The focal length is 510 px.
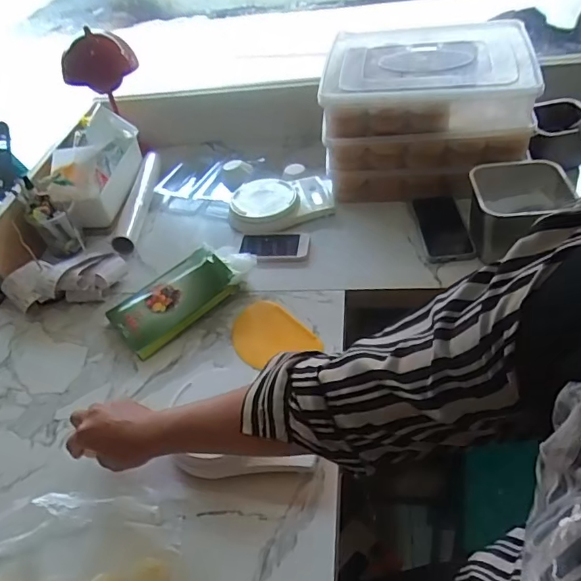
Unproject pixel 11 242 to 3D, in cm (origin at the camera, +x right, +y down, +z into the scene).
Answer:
(-45.0, -7.8, 82.3)

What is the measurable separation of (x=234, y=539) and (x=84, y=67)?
2.970ft

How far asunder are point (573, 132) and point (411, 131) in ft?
0.931

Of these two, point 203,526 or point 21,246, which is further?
point 21,246

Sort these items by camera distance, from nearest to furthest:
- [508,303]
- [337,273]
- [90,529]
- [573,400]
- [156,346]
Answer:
[573,400], [508,303], [90,529], [156,346], [337,273]

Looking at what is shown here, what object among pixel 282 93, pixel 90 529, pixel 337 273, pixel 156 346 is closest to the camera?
pixel 90 529

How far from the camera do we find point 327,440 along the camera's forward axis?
410 millimetres

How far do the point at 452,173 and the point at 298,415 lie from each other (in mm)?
637

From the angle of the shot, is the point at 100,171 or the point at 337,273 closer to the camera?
the point at 337,273

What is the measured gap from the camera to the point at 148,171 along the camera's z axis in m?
1.116

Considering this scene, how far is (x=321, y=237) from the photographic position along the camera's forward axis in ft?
3.024

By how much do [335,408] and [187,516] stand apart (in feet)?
0.944

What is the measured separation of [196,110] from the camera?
1.128 m

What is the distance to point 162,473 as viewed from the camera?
61.0 cm

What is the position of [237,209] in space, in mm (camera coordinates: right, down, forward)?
(-96, -146, 923)

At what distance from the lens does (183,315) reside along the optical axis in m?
0.779

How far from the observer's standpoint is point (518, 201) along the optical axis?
0.838 meters

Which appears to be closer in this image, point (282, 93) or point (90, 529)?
point (90, 529)

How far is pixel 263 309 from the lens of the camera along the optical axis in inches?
31.51

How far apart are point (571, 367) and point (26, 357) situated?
31.00 inches

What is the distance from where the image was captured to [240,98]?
1.099 meters

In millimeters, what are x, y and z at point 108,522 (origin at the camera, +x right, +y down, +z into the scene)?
(-201, 256, 563)

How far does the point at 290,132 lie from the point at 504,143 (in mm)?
495
